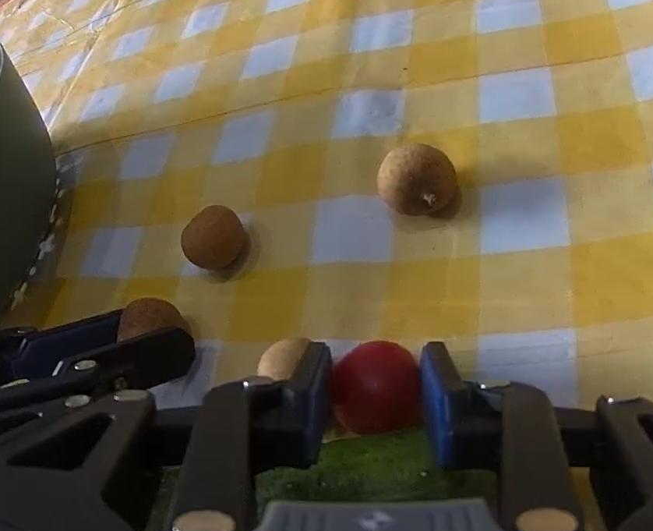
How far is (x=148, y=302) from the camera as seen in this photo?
0.705ft

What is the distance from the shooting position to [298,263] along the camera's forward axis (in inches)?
8.60

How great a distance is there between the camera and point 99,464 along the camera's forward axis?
0.232ft

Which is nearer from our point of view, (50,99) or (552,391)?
(552,391)

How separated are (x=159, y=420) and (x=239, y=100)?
217mm

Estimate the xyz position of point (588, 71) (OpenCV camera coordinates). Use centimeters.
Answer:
(10.3, -7.6, 20.5)

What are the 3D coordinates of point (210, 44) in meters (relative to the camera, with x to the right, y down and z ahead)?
(-0.071, -0.129, 0.325)

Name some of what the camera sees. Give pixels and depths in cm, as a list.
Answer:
- yellow checked cloth [619, 83]: 19.5 cm
- red tomato [375, 384]: 13.6 cm
- green vegetable [370, 472]: 12.3 cm

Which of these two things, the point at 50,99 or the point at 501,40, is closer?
the point at 501,40

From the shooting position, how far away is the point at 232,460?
0.076 m

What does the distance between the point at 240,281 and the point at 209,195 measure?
0.171ft

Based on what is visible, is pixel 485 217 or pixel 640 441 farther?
pixel 485 217

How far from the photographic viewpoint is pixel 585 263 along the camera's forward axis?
6.76 inches

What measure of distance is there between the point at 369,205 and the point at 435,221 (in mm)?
27

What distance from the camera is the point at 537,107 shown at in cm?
20.8

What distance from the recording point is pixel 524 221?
190 millimetres

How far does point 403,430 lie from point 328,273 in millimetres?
86

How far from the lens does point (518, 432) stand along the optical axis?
0.079m
